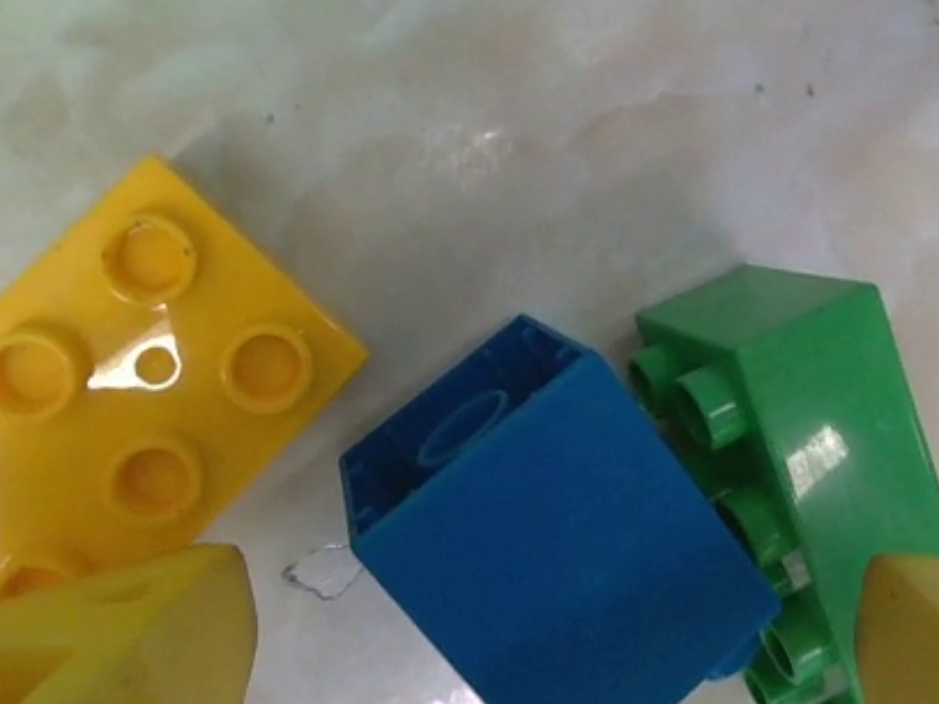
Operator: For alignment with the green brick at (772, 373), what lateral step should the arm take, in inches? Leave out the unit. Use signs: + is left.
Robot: -0.9
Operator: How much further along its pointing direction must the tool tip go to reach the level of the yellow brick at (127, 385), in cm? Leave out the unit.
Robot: 0.9
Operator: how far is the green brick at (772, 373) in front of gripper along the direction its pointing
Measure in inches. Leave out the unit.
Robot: 0.6
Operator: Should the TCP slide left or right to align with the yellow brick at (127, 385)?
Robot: left
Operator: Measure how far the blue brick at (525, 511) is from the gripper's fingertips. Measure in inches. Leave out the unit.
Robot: 0.4
